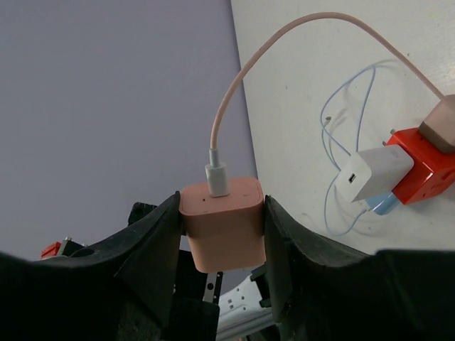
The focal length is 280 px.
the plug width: 3.8 centimeters.
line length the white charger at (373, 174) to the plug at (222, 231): 18.6 centimeters.
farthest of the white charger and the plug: The white charger.
